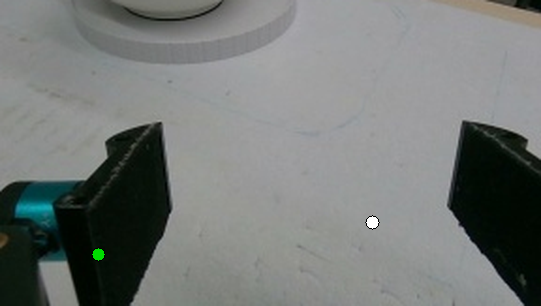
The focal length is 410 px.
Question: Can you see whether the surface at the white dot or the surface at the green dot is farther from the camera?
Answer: the surface at the white dot

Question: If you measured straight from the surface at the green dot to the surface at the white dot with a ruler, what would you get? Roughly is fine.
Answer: Around 134 mm, point to point.

